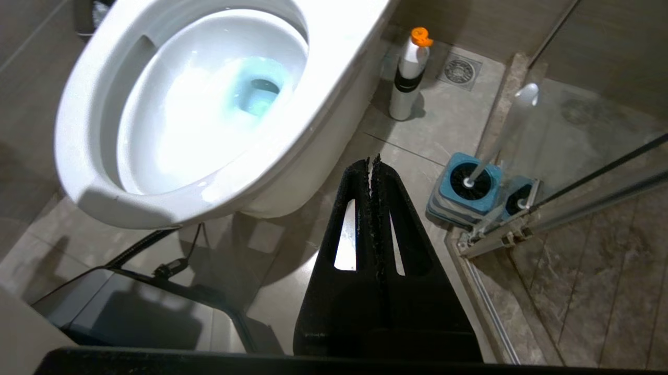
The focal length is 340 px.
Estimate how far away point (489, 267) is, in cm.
71.0
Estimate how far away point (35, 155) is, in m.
0.80
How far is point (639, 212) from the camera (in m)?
0.77
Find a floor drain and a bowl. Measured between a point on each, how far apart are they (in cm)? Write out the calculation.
Floor drain: at (458, 70), depth ≈ 93.4 cm
Bowl: at (84, 119), depth ≈ 45.7 cm
Gap across the image ≈ 73.3 cm
Depth gap = 93.4 − 45.7 = 47.7 cm
Straight-line distance = √(gap across the image² + depth gap²) = √(73.3² + 47.7²) = 87.5 cm
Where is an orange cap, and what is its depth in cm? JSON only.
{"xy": [419, 36], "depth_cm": 63.8}
